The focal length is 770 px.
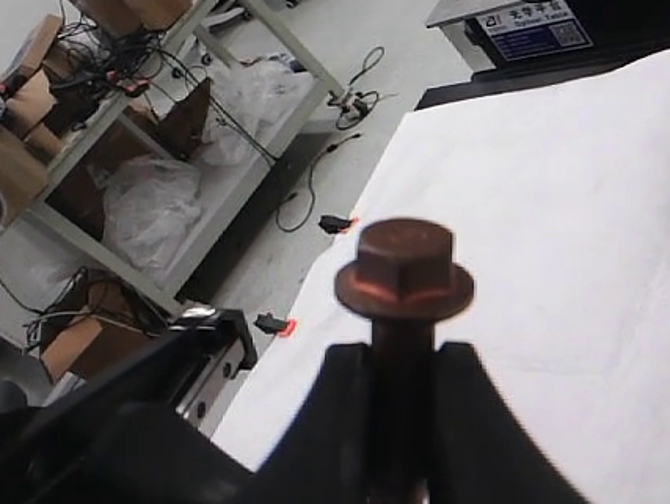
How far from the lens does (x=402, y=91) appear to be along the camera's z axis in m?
2.74

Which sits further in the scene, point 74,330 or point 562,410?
point 74,330

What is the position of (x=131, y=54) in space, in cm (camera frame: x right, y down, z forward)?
(-63.9, -62.1, 243.5)

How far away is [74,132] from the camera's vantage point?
2.33 m

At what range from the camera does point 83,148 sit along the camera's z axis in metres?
2.27

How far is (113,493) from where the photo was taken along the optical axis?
0.15 m

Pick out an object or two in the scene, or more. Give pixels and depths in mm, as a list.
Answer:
- copper bolt (404, 273): 103 mm

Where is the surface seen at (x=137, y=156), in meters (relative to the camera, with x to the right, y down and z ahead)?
(-0.693, -0.340, 2.762)

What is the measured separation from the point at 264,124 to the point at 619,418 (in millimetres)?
2457

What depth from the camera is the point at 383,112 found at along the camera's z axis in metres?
2.74

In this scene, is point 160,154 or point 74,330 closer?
point 74,330

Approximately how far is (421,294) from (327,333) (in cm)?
64.0

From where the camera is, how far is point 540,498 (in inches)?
3.12

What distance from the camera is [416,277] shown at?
104 millimetres

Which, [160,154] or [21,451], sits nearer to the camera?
[21,451]

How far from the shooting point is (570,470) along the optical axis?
478mm

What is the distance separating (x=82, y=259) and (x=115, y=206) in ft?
0.64

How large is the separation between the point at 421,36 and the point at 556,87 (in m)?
2.31
